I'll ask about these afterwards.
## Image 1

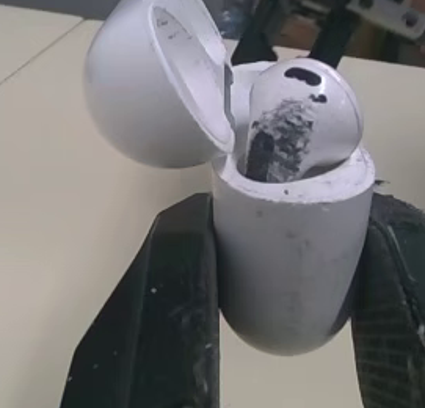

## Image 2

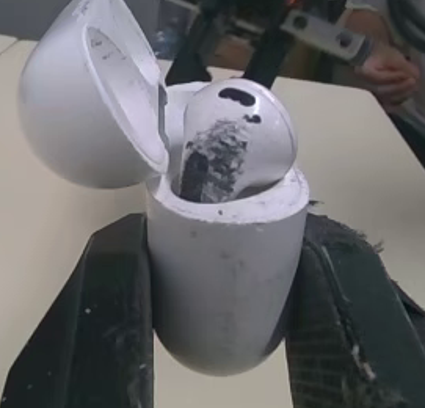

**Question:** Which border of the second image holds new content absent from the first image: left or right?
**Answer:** Right

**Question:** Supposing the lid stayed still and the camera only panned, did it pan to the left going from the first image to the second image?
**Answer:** No

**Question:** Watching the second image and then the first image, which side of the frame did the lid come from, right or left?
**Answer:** Left

